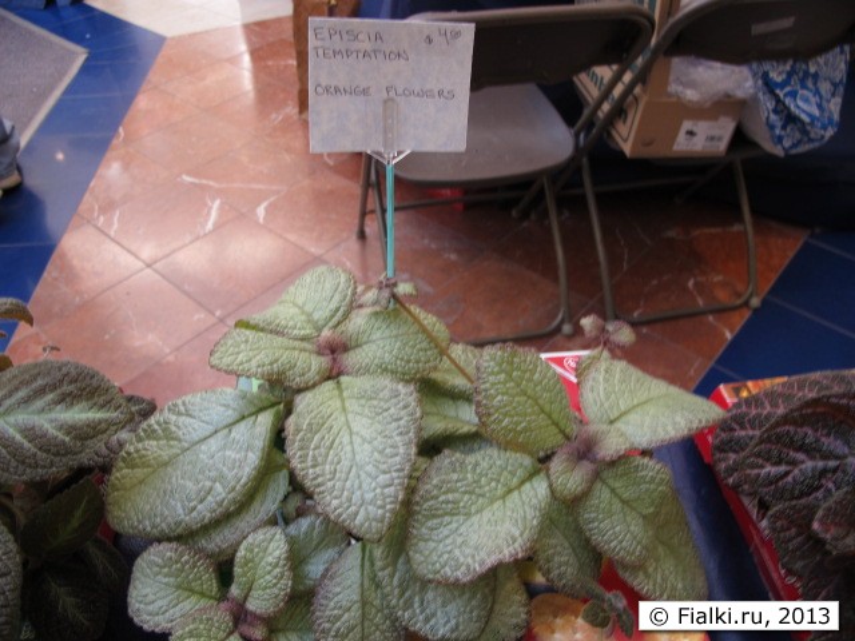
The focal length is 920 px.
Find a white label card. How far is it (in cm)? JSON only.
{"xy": [388, 84], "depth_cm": 44.5}
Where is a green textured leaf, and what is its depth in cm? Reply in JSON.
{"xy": [193, 464], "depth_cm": 43.3}
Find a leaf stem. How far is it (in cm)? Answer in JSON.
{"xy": [433, 339], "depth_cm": 45.7}
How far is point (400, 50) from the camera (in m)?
0.44
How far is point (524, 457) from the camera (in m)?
0.44
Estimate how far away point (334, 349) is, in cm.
46.1
